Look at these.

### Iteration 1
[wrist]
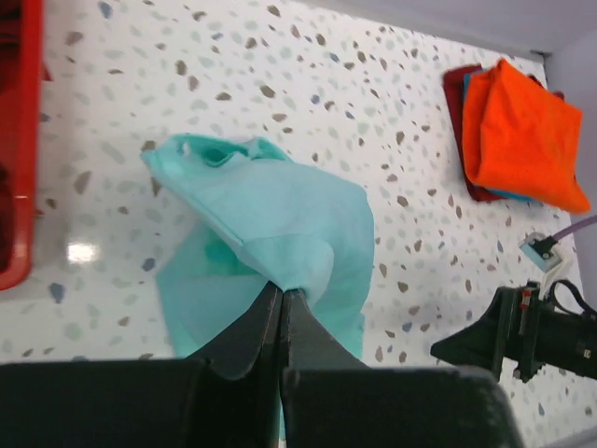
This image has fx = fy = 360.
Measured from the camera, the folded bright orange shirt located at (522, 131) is 22 inches away.

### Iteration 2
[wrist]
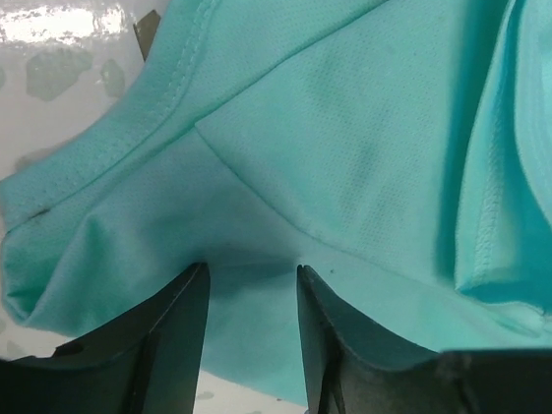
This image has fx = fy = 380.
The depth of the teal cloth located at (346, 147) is 6 inches.
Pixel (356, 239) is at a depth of 6 inches.

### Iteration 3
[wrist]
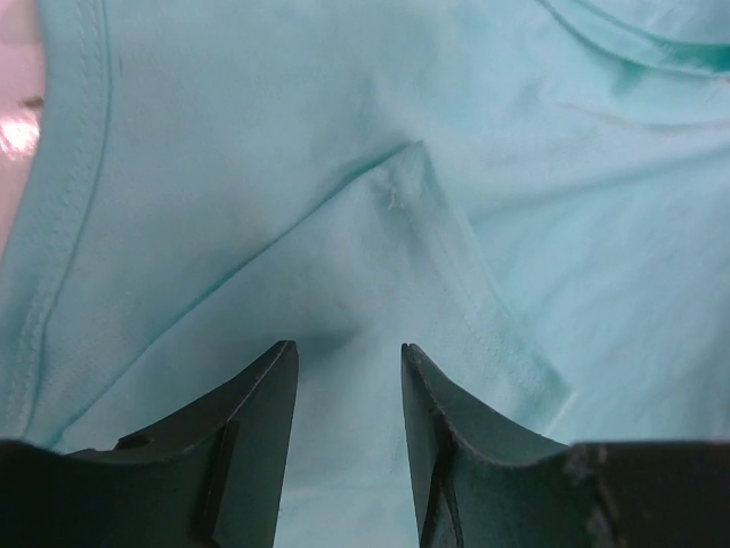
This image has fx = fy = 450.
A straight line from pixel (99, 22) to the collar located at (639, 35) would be 8 inches long.
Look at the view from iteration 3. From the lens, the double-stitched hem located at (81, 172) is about 5 inches away.

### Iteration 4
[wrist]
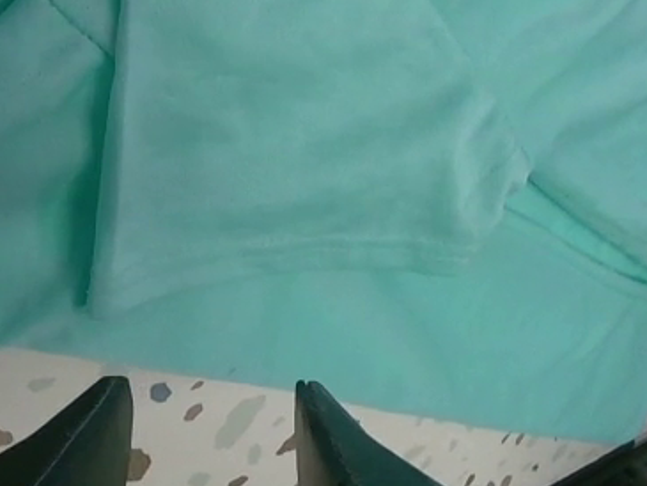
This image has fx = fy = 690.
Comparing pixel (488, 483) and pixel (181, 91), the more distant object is pixel (488, 483).
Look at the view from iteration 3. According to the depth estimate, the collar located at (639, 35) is 7 inches from the camera.
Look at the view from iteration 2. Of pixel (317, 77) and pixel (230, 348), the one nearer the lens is pixel (317, 77).
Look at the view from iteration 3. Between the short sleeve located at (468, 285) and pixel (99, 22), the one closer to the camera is pixel (99, 22).
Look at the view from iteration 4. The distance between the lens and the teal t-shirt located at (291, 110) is 9 inches.
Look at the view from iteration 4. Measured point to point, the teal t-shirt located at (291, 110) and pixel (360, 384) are 6 inches apart.
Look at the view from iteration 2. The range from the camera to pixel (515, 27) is 5 inches.
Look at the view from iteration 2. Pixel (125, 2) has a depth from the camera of 4 inches.
